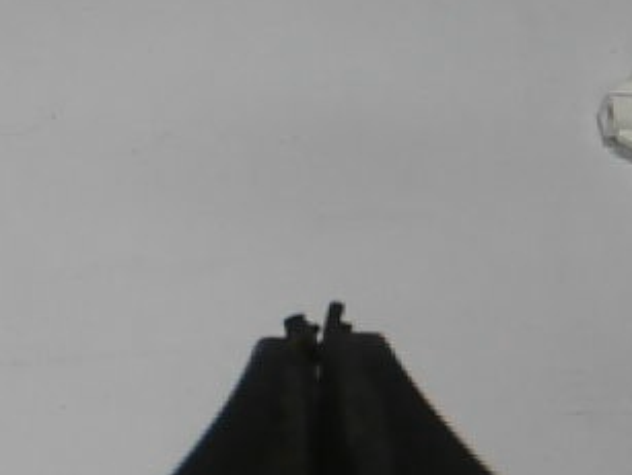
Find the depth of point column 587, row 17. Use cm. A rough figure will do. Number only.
45
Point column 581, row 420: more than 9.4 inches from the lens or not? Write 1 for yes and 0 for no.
1
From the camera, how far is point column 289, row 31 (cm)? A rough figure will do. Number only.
43
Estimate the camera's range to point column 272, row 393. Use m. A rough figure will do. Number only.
0.11
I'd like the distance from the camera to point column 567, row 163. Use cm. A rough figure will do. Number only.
41
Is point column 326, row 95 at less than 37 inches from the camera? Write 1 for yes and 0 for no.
1
